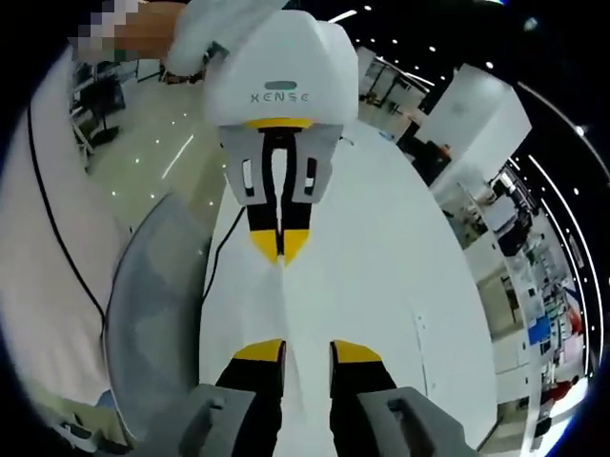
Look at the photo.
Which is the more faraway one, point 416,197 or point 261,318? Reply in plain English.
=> I'd go with point 416,197.
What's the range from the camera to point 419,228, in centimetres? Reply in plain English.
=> 80.1 centimetres.
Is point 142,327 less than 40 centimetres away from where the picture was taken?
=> Yes.
